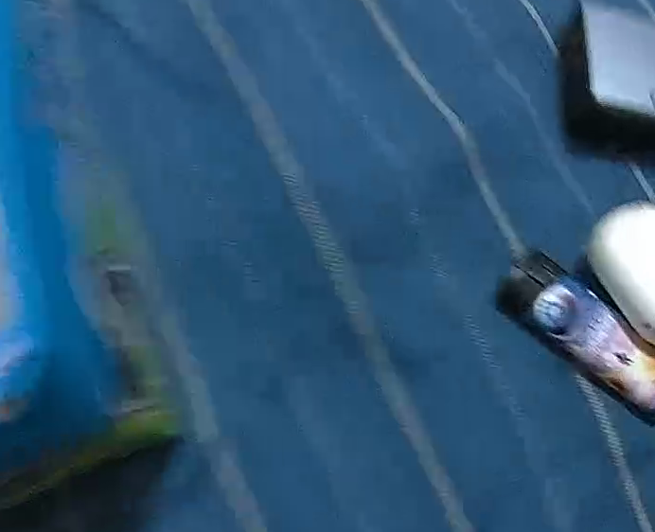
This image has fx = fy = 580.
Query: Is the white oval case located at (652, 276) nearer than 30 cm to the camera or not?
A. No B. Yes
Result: B
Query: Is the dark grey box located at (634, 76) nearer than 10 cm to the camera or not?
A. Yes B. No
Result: B
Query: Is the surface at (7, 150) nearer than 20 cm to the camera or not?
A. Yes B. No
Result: A
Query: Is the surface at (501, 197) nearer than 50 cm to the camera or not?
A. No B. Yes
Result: B
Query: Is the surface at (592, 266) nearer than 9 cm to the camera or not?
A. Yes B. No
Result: B
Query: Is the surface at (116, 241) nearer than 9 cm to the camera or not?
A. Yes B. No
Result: B
